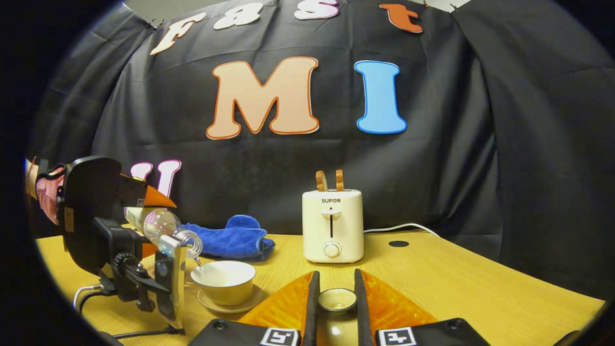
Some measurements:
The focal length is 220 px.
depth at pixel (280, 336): 0.056 metres.
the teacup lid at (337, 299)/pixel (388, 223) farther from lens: Pixel (388, 223).
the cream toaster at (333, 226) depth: 0.397 metres.
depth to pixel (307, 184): 0.667 metres.
